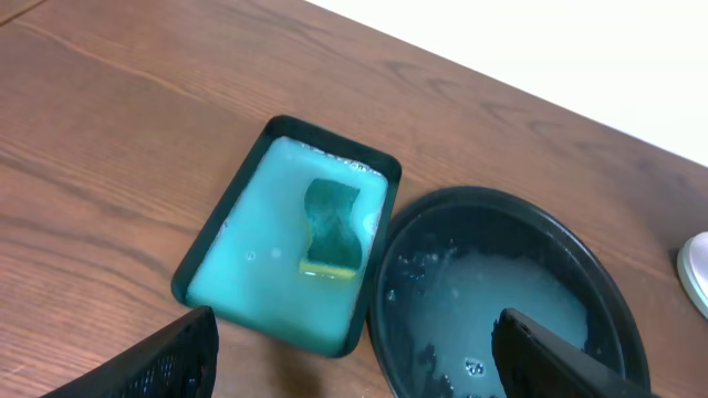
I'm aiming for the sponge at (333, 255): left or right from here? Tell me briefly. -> The sponge at (333, 255) is positioned to the gripper's left.
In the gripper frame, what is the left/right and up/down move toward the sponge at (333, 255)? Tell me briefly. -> Move 2.6 cm to the left and 16.1 cm down.
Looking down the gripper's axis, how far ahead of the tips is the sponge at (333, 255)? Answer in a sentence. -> For the fingertips to be even with the sponge at (333, 255), the arm must advance 26.2 cm.
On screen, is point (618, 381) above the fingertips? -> No.
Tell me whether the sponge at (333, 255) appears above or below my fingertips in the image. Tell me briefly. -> In the image, the sponge at (333, 255) is above the fingertips.
